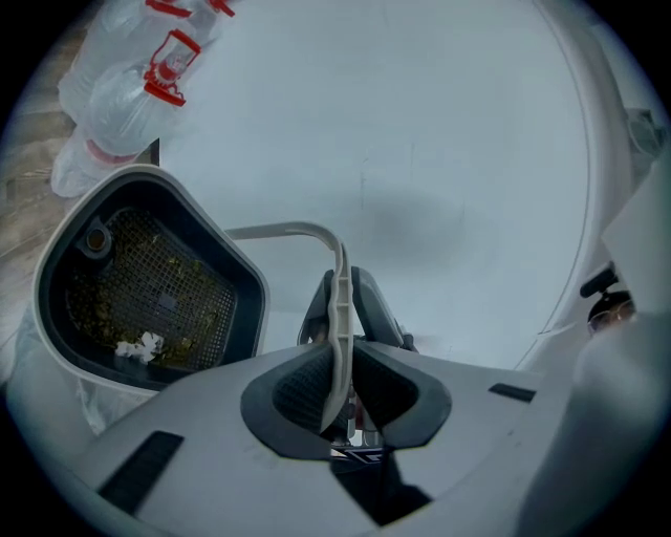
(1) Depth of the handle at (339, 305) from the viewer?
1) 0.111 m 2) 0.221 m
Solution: 1
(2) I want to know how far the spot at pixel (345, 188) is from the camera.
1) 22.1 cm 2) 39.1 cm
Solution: 2
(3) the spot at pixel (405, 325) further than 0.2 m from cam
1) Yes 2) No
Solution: 1
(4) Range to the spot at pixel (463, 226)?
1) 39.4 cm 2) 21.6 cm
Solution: 1
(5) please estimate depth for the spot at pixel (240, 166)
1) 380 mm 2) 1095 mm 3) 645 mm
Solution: 1
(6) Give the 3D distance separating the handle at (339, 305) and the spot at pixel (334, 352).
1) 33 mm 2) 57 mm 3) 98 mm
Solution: 1
